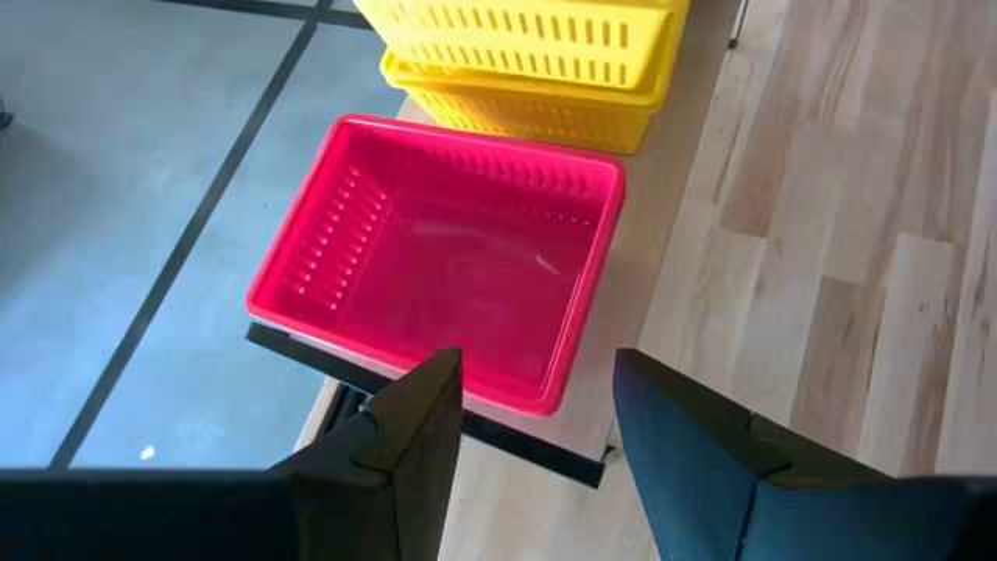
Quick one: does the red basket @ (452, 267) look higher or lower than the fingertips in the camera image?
higher
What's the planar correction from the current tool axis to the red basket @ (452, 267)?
0.039 meters left, 0.033 meters down
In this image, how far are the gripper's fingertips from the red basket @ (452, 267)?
0.184 meters
